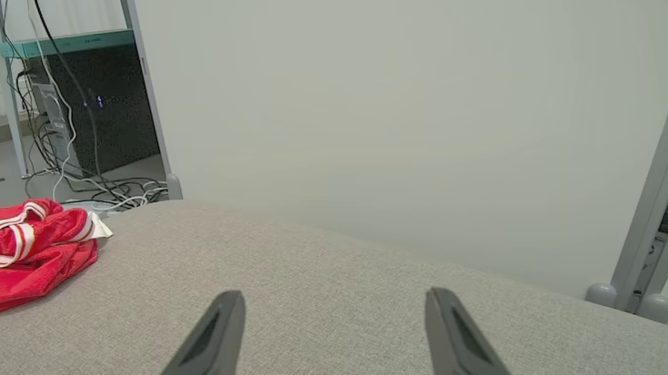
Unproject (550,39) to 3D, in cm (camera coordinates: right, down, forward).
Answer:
(27.4, -18.6, 60.7)

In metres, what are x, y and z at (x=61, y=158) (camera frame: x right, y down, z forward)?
(-1.113, -0.117, 1.846)

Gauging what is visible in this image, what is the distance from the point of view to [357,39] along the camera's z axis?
756mm

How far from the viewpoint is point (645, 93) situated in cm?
56.7

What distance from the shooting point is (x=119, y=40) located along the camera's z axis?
179.3 centimetres

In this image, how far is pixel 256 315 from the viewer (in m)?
0.38

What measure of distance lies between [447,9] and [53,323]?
2.023 feet

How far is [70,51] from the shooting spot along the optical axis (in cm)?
172.9

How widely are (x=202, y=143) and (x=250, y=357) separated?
0.79 m

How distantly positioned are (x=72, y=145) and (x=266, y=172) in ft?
4.02

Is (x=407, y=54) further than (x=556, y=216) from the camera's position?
Yes

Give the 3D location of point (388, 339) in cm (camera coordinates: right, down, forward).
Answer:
(4.3, 12.1, 34.5)

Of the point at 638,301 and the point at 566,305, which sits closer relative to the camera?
the point at 566,305

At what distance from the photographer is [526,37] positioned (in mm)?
623

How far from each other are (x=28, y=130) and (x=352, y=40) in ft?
5.51

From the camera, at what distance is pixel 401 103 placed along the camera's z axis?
74.9 cm

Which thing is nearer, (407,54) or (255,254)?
(255,254)

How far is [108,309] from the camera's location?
396mm

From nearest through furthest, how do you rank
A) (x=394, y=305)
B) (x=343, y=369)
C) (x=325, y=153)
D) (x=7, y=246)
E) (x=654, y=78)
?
(x=343, y=369), (x=394, y=305), (x=7, y=246), (x=654, y=78), (x=325, y=153)

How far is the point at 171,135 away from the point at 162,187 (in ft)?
2.18

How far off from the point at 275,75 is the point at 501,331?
65.2 centimetres

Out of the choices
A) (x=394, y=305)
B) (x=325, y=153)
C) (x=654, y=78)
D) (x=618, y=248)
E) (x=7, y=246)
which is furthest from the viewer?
(x=325, y=153)

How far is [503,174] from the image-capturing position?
0.69m
